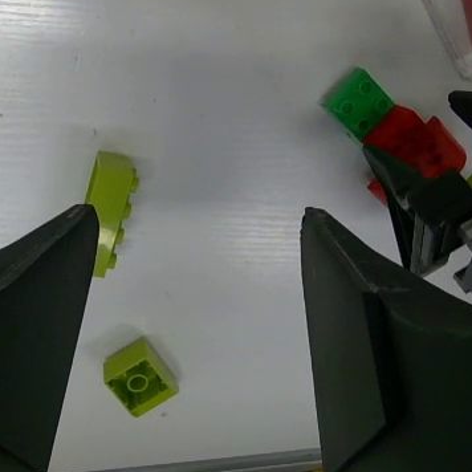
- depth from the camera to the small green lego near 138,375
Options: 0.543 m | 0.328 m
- 0.328 m
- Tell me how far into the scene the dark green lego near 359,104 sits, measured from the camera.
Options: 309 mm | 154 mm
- 309 mm
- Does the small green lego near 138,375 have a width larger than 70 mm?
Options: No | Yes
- No
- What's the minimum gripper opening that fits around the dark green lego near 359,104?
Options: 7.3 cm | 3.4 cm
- 3.4 cm
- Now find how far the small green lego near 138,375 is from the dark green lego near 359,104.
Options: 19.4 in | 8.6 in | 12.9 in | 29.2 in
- 8.6 in
